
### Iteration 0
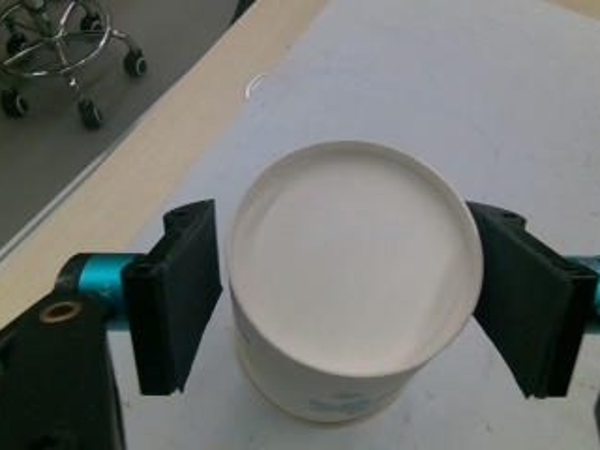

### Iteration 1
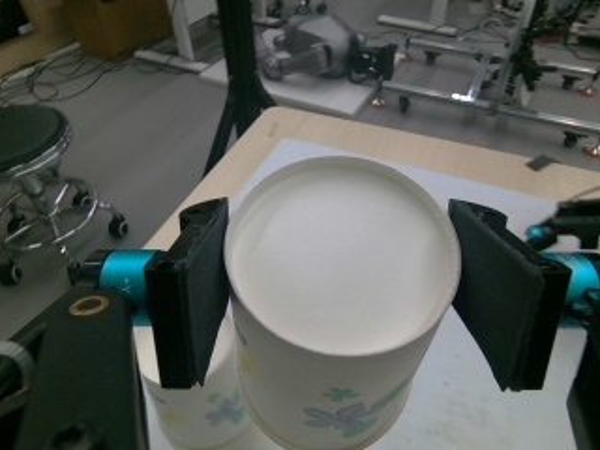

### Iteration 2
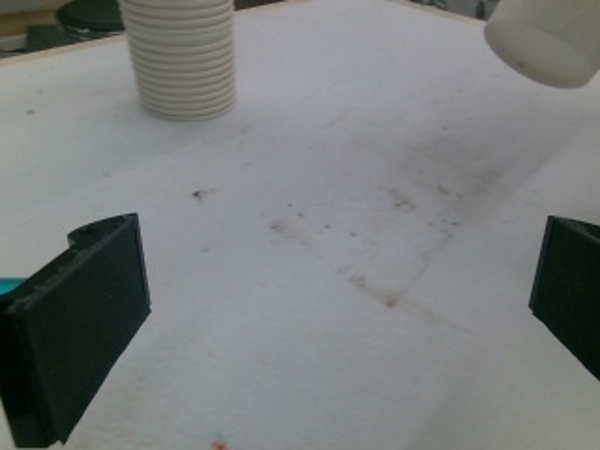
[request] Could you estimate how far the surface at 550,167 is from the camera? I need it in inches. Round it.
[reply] 11
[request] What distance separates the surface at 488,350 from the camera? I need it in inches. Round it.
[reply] 7
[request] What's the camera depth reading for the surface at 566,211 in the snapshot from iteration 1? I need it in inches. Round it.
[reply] 16
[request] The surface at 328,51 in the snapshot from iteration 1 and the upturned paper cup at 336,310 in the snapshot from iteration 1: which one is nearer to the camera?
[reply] upturned paper cup at 336,310 in the snapshot from iteration 1
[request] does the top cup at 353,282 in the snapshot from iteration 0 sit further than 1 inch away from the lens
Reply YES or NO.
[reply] YES
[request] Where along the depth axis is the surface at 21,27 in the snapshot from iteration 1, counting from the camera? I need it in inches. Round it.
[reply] 86
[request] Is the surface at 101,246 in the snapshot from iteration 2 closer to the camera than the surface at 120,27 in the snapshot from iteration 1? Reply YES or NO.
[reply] YES
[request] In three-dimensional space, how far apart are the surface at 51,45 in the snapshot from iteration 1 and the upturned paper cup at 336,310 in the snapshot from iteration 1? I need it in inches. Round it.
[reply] 114
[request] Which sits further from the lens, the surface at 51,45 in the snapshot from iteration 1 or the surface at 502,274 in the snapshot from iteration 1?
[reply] surface at 51,45 in the snapshot from iteration 1
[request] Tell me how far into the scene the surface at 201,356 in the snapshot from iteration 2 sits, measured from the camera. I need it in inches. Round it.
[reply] 6
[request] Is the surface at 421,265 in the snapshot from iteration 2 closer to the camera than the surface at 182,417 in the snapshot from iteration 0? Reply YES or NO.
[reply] YES
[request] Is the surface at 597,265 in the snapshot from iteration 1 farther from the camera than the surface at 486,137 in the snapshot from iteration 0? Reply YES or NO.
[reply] NO
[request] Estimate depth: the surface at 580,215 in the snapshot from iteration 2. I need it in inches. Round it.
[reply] 10
